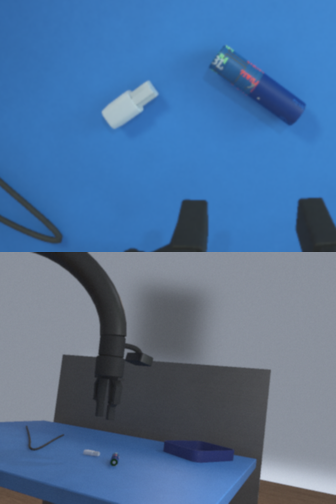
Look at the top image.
**What's the depth to the point at <287, 141>? (in inches)**
9.5

**What's the depth to the plug near <129, 104>? (in inches)**
9.6

**What's the depth to the battery near <258, 86>? (in inches)**
8.6

**What's the depth to the point at <36, 246>? (in inches)**
12.3

**What's the depth to the point at <264, 139>? (in inches)**
9.6

**What's the depth to the point at <104, 77>? (in inches)**
10.0

**how far away is the battery near <258, 86> from the point at <287, 141>
(in inches)**
2.0

**what depth is the point at <120, 94> at
(in inches)**
10.1

